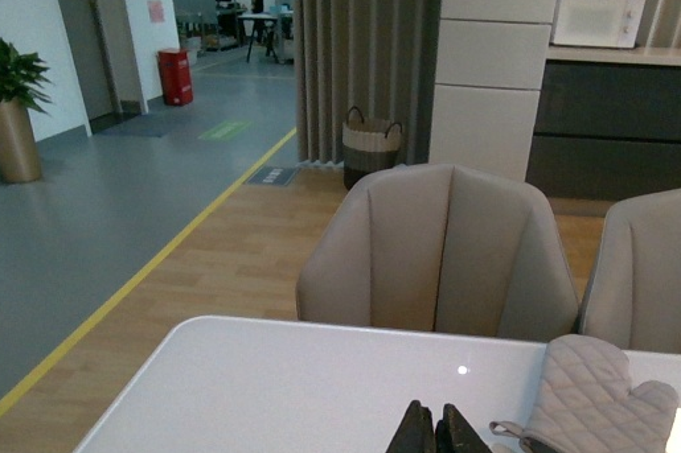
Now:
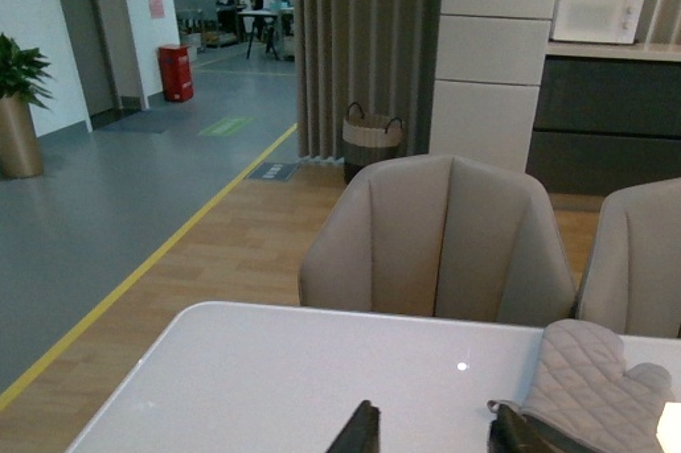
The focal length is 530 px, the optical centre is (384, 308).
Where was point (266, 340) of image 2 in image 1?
[263, 355]
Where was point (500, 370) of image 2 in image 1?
[502, 388]
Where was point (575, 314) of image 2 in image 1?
[579, 328]
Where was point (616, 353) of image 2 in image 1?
[621, 370]
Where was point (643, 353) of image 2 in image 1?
[648, 370]
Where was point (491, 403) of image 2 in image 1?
[493, 424]
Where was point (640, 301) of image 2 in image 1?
[644, 314]
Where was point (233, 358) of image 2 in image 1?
[229, 375]
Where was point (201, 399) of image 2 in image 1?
[195, 419]
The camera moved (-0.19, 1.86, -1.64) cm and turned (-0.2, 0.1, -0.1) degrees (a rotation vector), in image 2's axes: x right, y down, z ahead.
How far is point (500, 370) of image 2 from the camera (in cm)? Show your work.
Same point in image 1: (502, 388)
Lens distortion: small
Corrected for the turn = (502, 388) rotated by (0.2, -0.1, 0.1) degrees = (501, 386)
Disparity in y = 386 - 370 = 16 px
Pixels from centre = 386 - 308 = 78 px
Depth = (focal length × move down - pixels from centre × move ahead) / disparity = (530 × 1.86 - 78 × (-1.64)) / 16 = (985.8 - (-127.92)) / 16 = 1113.72 / 16 = 69.6 cm
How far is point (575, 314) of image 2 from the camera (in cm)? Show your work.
Same point in image 1: (579, 328)
Lens distortion: small
Corrected for the turn = (579, 328) rotated by (0.2, -0.1, 0.1) degrees = (578, 326)
Disparity in y = 326 - 314 = 12 px
Pixels from centre = 326 - 308 = 18 px
Depth = (focal length × move down - pixels from centre × move ahead) / disparity = (530 × 1.86 - 18 × (-1.64)) / 12 = (985.8 - (-29.52)) / 12 = 1015.32 / 12 = 84.6 cm
